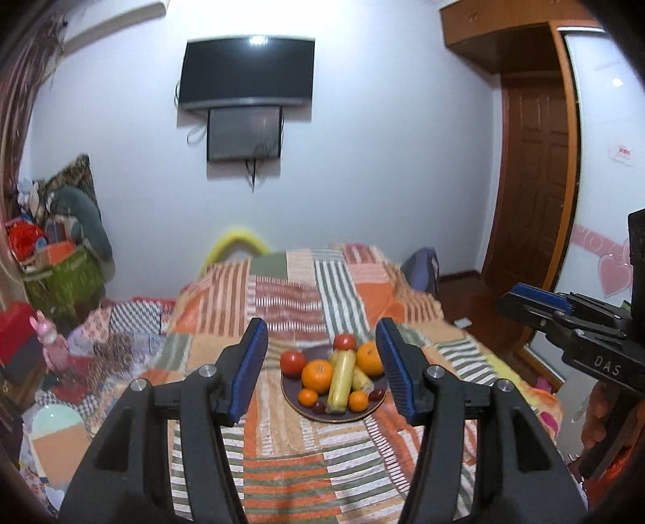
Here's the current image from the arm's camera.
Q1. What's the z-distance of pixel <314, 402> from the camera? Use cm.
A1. 35.7 centimetres.

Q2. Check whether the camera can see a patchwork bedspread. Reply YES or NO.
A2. YES.

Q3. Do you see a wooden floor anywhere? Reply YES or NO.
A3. YES.

